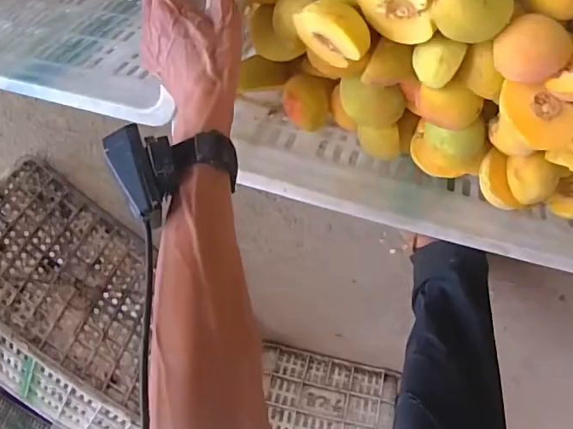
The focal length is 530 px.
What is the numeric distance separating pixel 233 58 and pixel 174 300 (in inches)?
7.39

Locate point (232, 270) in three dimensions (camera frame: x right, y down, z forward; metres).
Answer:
(-0.036, 0.036, 0.339)

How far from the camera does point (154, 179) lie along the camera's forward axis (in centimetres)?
35.0

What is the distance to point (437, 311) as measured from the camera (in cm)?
66.6

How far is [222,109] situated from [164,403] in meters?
0.213

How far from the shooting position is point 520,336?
45.53 inches

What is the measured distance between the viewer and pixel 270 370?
3.577 feet

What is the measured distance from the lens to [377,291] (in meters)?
0.958

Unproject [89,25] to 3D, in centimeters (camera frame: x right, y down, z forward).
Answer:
(-27.3, -23.4, 62.6)

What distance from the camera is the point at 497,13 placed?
0.322 meters

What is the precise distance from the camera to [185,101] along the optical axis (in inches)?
15.68

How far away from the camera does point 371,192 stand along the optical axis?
1.639 ft

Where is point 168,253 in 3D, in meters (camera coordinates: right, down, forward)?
(-0.078, 0.025, 0.339)

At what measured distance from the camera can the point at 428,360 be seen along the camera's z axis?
2.004ft
